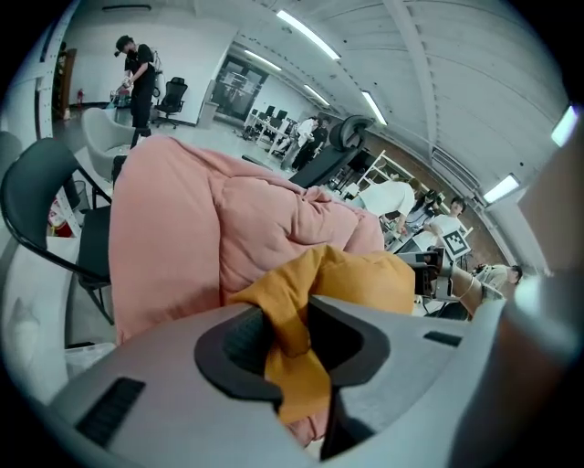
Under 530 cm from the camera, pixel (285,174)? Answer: Yes
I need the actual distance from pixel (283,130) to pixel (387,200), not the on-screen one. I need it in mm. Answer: 3128 mm
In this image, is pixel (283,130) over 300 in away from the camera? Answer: No
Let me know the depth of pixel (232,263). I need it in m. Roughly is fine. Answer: 0.22 m
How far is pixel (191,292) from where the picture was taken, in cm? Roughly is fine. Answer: 15 cm
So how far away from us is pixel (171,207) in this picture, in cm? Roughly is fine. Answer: 12 cm
